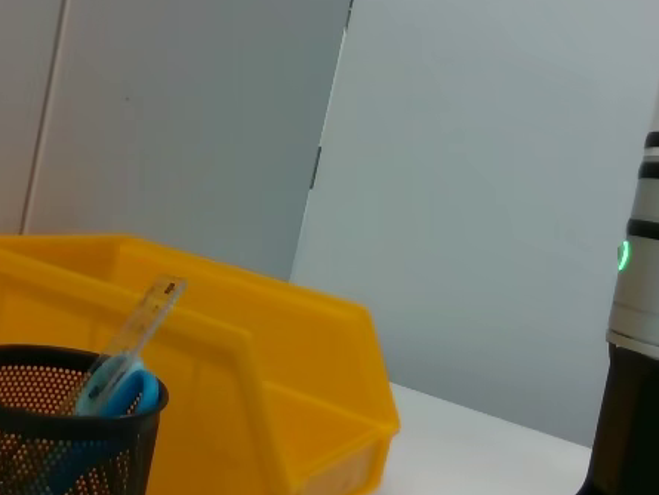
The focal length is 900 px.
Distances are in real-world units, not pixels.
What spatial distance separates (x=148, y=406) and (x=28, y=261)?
159 mm

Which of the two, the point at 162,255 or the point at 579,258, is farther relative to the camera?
the point at 579,258

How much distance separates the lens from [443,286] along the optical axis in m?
0.901

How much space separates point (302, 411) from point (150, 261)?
141 millimetres

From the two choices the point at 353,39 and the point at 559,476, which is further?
the point at 353,39

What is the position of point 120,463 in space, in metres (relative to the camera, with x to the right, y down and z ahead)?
(-0.073, 0.076, 0.318)

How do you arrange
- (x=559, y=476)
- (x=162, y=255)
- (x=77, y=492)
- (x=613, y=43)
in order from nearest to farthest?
(x=77, y=492)
(x=162, y=255)
(x=559, y=476)
(x=613, y=43)

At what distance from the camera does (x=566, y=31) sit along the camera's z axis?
861mm

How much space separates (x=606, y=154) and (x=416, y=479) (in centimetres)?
40.2

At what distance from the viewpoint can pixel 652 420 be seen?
1.220 feet

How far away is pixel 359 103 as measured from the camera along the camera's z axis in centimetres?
89.9

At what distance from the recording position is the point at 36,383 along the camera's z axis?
1.218 feet

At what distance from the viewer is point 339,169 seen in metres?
0.908

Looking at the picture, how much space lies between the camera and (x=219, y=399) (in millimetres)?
409

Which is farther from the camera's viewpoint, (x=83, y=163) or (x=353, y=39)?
(x=353, y=39)

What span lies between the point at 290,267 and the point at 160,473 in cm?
49.7

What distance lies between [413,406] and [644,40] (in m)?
0.403

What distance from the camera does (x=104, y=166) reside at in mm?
602

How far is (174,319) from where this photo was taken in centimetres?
41.6

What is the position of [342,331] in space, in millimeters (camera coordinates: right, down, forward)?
(8, 48, 522)

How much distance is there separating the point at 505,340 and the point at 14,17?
57.2 cm

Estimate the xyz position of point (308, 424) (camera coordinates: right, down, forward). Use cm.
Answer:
(-1.2, 10.3, 52.7)

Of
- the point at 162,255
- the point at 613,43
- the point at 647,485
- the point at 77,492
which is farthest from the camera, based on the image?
the point at 613,43
